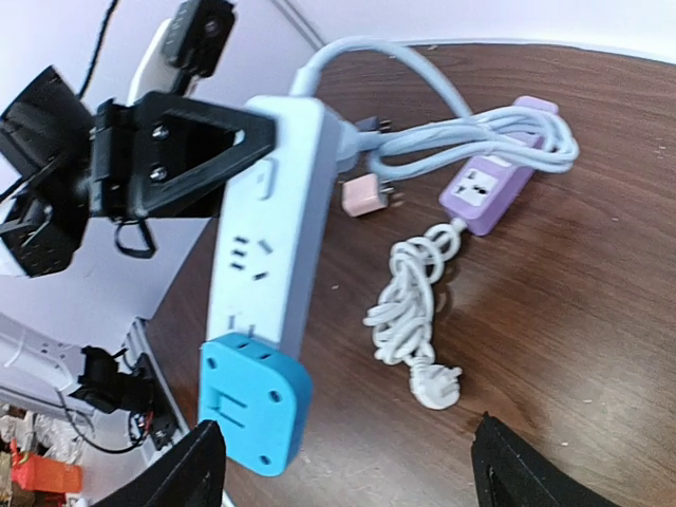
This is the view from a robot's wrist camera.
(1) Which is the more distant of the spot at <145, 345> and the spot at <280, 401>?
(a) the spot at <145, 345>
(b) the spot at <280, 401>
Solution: a
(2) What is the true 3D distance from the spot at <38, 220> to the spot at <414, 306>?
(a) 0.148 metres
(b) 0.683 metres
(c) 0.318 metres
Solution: c
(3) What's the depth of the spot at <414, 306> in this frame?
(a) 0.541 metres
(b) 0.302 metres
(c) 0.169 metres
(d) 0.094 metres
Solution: b
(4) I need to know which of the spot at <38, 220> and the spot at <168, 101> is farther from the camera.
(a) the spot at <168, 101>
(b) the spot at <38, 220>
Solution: b
